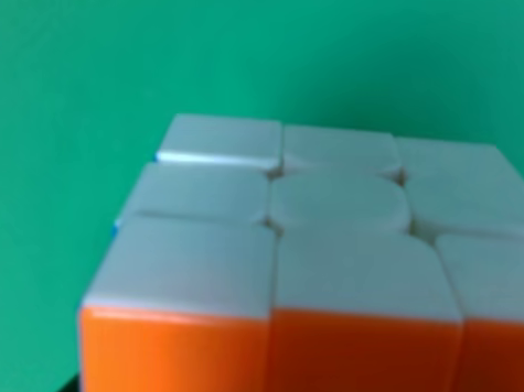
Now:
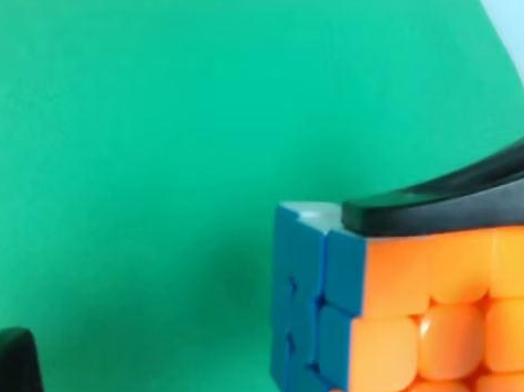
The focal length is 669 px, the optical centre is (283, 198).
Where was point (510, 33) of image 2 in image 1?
out of view
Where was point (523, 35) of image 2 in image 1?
out of view
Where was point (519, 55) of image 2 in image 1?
out of view
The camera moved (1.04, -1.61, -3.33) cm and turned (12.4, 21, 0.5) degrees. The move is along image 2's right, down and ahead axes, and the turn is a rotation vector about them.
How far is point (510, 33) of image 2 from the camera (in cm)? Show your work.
Same point in image 1: out of view, so can't triangulate
Depth ≈ 81.5 cm
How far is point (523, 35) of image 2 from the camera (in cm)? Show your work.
Same point in image 1: out of view, so can't triangulate
Depth ≈ 81.2 cm
